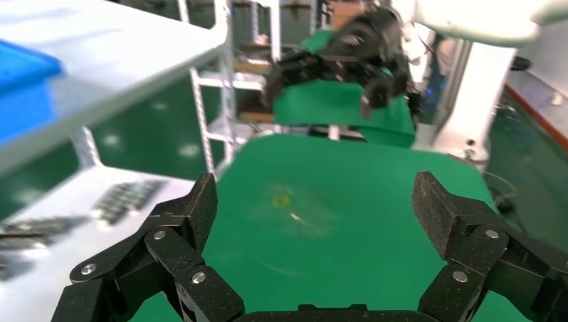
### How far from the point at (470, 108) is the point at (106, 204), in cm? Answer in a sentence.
The distance of the point at (106, 204) from the point at (470, 108) is about 196.4 cm.

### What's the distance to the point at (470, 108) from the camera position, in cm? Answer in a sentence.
The point at (470, 108) appears at a camera distance of 185.5 cm.

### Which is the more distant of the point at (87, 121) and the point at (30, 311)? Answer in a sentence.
Of the point at (87, 121) and the point at (30, 311), the more distant from the viewpoint is the point at (30, 311).

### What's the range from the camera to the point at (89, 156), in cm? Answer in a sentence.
From the viewpoint of this photo, the point at (89, 156) is 93.5 cm away.

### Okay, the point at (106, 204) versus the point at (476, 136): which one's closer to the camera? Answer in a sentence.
Of the point at (106, 204) and the point at (476, 136), the lower depth value goes to the point at (106, 204).

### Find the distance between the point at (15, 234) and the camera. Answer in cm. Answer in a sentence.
In this image, the depth of the point at (15, 234) is roughly 67.3 cm.

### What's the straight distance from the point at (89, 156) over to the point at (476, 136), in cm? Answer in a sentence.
Going straight from the point at (89, 156) to the point at (476, 136) covers 204.4 cm.

